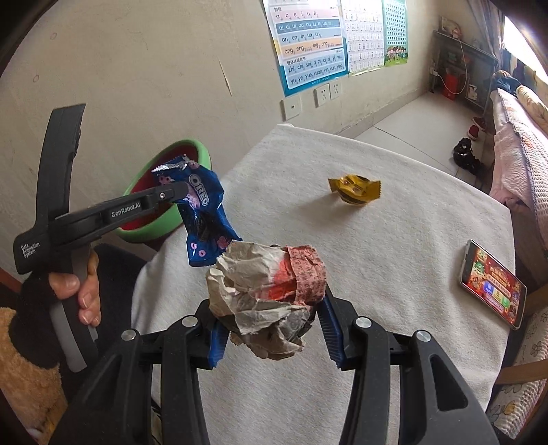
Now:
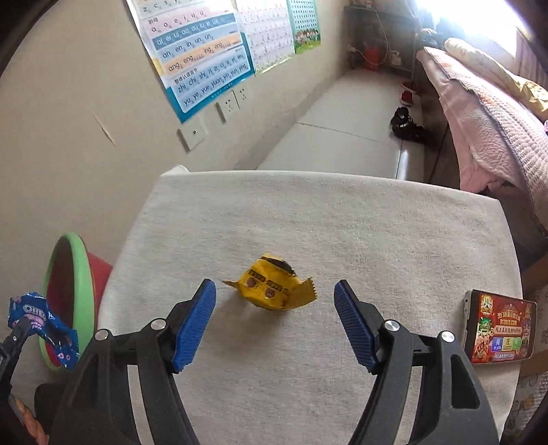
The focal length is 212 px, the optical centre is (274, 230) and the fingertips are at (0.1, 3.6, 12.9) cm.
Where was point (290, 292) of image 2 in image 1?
[366, 188]
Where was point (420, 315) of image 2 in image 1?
[435, 239]
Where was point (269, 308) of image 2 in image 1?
[352, 197]
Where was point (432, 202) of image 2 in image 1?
[455, 187]
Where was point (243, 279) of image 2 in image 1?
[341, 179]
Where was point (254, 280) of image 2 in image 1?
[347, 182]
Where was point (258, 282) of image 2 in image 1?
[349, 183]
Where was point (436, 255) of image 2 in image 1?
[451, 213]
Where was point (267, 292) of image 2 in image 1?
[353, 189]
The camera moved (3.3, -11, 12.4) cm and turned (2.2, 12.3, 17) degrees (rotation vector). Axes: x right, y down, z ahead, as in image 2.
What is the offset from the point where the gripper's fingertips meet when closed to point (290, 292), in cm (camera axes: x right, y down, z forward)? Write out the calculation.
In image 1: (366, 188)
Lens distortion: too large to triangulate
Depth by eye ≈ 14.2 cm
Right of the camera = (x - centre x) * depth / focal length = (290 - 274) * 14.2 / 212 = 1.1 cm
Down from the camera = (y - centre y) * depth / focal length = (292 - 230) * 14.2 / 212 = 4.2 cm
From the fingertips = (right, down, depth) - fingertips = (1.1, 4.2, 14.2) - (0.1, 3.6, 12.9) = (1.0, 0.6, 1.3) cm
Between the fingers? maybe
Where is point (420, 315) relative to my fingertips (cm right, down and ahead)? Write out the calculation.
In image 1: (435, 239)
Lens distortion: too large to triangulate
Depth by eye ≈ 14.2 cm
Right of the camera ≈ 12.9 cm
Down from the camera ≈ 7.5 cm
From the fingertips = (right, down, depth) - fingertips = (12.9, 7.5, 14.2) - (0.1, 3.6, 12.9) = (12.8, 3.9, 1.3) cm
Between the fingers? no
